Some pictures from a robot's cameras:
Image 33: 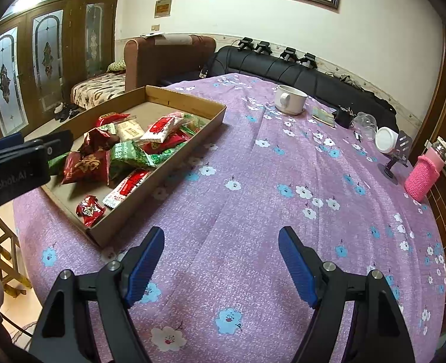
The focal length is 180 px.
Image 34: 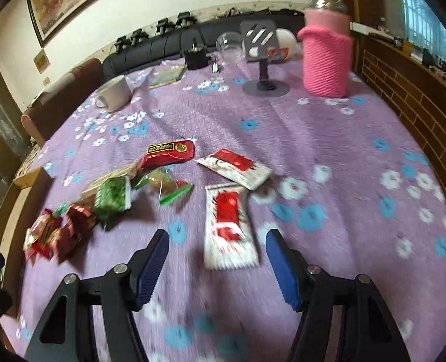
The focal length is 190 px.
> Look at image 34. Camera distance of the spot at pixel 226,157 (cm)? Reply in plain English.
16.7 centimeters from the camera.
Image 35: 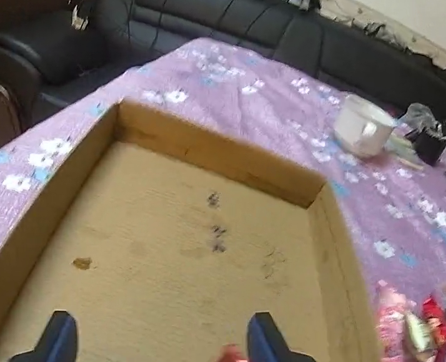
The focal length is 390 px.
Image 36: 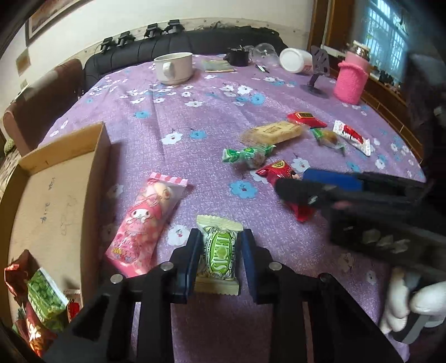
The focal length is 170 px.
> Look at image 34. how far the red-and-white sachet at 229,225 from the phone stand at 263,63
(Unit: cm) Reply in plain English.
26.5 centimeters
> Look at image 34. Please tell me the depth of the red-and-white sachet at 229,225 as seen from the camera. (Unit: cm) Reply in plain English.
Approximately 13.5 centimeters.
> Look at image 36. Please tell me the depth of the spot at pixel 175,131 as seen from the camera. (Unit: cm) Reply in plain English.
I'd say 20.4 centimeters.
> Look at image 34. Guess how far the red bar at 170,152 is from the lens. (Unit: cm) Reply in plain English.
The camera is 19.6 centimeters from the red bar at 170,152.
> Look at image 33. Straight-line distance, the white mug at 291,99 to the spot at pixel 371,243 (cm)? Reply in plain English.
Straight line: 36.7 centimeters.
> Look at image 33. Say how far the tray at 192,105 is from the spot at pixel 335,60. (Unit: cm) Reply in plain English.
That's roughly 160.4 centimeters.
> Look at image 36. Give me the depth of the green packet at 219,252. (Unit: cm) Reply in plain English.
10.5 centimeters, roughly.
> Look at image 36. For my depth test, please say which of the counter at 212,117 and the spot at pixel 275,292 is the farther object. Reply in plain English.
It's the counter at 212,117.
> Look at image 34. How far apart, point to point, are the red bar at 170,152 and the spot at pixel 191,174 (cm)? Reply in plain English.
I get 3.9 centimeters.
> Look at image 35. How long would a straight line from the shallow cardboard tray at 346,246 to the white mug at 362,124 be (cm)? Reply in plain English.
I'd say 26.5 centimeters.
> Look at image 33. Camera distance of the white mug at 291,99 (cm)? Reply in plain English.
40.4 centimeters or so.
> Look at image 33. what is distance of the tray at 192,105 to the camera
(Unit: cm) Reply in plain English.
It's about 33.2 centimeters away.
